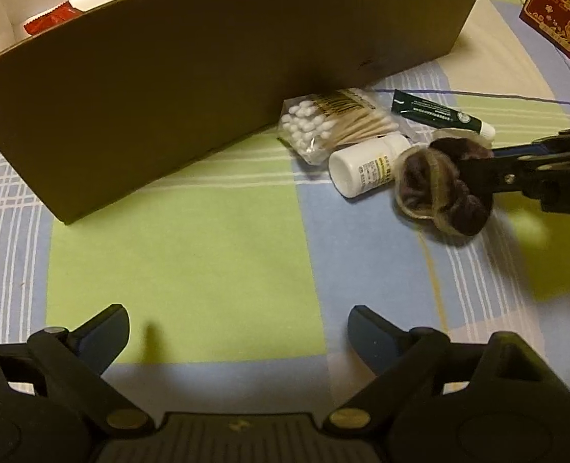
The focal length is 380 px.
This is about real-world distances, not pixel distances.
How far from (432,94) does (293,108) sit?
5.30 inches

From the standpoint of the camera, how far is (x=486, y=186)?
17.4 cm

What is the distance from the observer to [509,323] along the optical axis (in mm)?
202

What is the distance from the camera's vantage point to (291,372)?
7.09 inches

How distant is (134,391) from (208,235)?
93 mm

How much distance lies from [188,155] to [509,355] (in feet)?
0.624

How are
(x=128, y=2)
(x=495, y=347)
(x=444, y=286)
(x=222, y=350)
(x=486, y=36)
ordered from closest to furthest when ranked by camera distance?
(x=495, y=347)
(x=128, y=2)
(x=222, y=350)
(x=444, y=286)
(x=486, y=36)

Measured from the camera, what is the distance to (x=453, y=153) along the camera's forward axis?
0.188 metres

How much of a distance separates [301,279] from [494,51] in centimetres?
31.3

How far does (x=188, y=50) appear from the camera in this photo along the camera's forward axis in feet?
0.481

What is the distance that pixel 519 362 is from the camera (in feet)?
0.265

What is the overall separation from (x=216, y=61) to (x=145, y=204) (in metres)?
0.093

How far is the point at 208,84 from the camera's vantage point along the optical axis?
173 mm

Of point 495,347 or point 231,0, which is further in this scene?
point 231,0

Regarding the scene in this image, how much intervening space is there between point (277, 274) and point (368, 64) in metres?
0.155

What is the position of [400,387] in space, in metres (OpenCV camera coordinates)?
(0.025, 0.033, 0.074)

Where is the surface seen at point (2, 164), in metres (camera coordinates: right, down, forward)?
(-0.193, -0.046, 0.206)

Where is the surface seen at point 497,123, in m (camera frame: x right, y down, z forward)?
(0.178, -0.086, 0.270)

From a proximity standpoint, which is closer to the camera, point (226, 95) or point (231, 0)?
point (231, 0)

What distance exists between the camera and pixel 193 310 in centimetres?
18.7

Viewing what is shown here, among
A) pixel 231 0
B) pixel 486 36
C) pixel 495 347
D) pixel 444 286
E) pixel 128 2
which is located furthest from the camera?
pixel 486 36

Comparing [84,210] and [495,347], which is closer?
[495,347]

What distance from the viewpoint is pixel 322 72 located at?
0.219m
